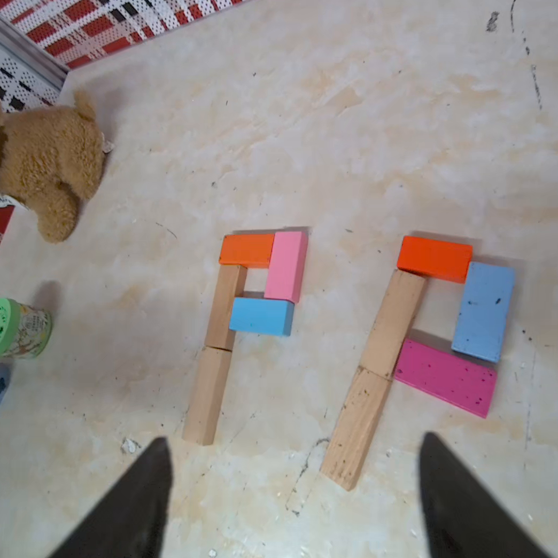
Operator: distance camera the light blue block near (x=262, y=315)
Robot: Roughly 32.0 cm from the viewpoint.
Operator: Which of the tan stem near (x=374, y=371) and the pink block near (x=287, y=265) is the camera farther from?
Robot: Looks like the pink block.
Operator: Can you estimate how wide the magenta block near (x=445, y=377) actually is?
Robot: Something like 2.9 cm.
